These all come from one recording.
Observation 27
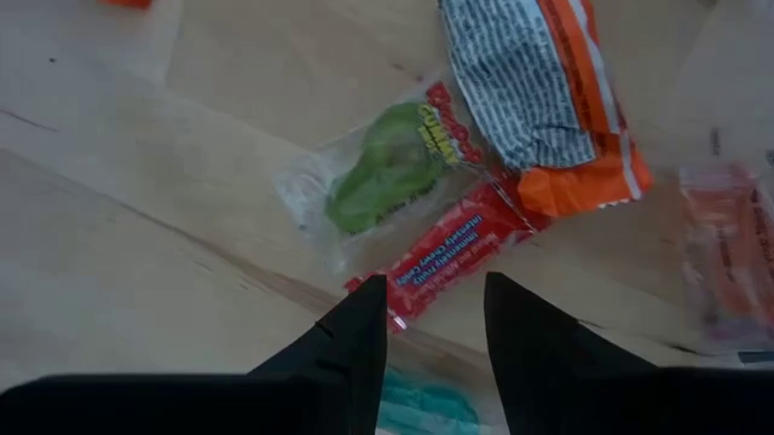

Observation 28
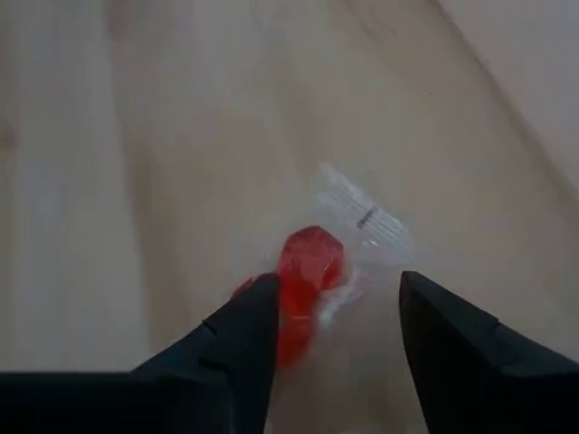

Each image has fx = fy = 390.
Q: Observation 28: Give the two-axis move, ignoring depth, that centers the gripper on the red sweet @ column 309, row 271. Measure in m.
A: left 0.006 metres, up 0.002 metres
